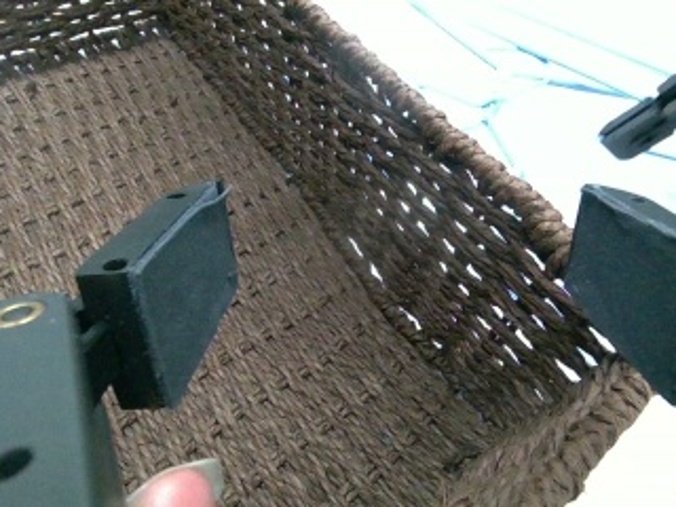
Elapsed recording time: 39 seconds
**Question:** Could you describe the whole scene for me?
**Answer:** A brown woven basket fills most of the view, and the part of its inside that can be seen looks empty. Dark gripper jaws come in from the left and right, and a pinkish fingertip pokes in at the bottom. Beyond the basket's rim is a bright white surface with thin blue lines.

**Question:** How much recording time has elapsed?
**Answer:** 39 seconds

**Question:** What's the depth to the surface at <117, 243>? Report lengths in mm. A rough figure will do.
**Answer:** 80 millimetres

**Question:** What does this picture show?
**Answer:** It shows a close-up view into a brown woven basket, with the dark jaws of a gripper reaching in from the sides.

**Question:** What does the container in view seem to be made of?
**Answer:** Woven, twisted brown fiber

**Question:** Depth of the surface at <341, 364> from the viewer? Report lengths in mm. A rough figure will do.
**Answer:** 220 millimetres

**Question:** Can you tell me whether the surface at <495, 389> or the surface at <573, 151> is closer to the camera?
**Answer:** the surface at <495, 389>

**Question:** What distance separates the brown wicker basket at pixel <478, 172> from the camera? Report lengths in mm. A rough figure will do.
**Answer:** 141 millimetres

